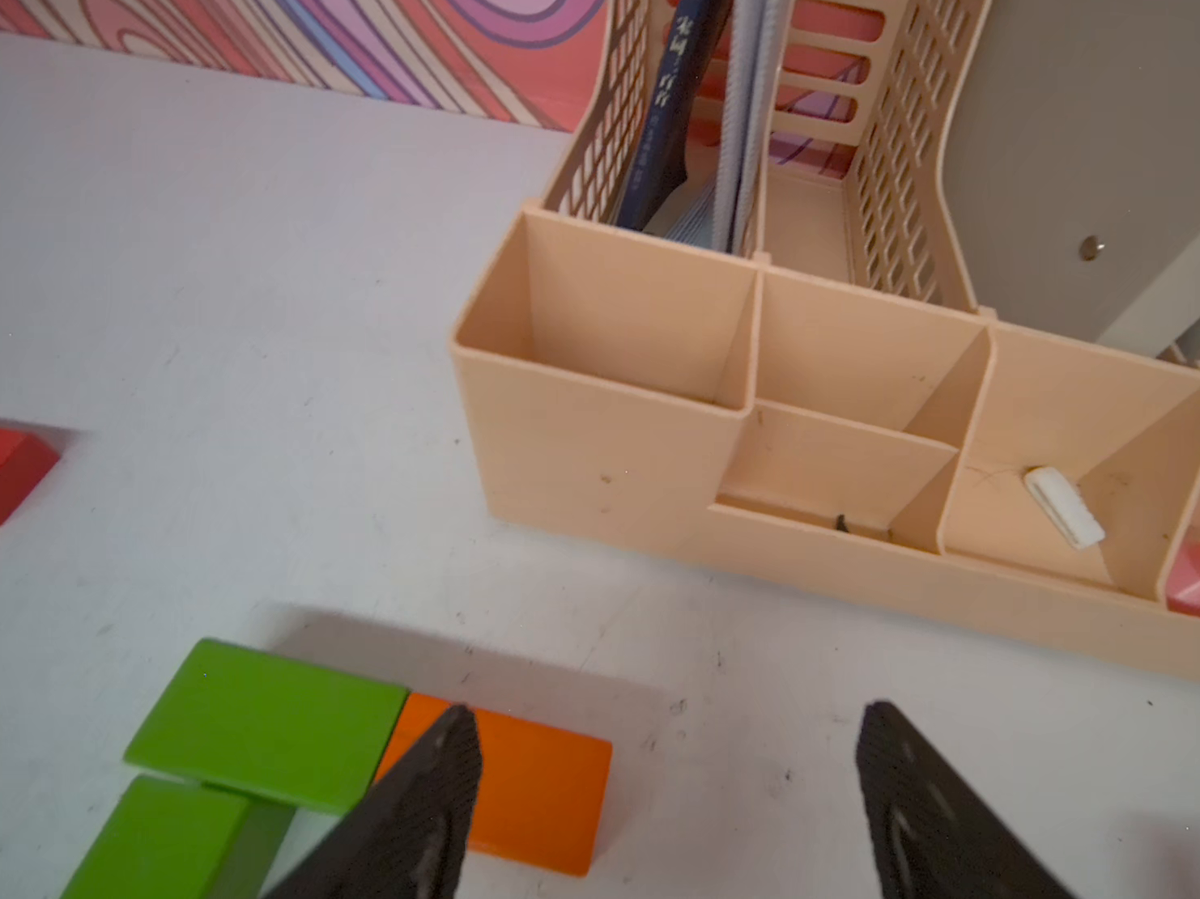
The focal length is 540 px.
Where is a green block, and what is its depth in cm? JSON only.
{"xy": [261, 724], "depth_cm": 14.3}
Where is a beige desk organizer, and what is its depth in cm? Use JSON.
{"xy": [699, 441], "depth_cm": 15.6}
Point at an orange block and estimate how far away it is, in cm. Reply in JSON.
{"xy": [542, 765], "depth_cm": 15.0}
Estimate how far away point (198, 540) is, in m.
0.20
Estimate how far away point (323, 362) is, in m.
0.25
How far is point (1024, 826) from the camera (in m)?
0.18
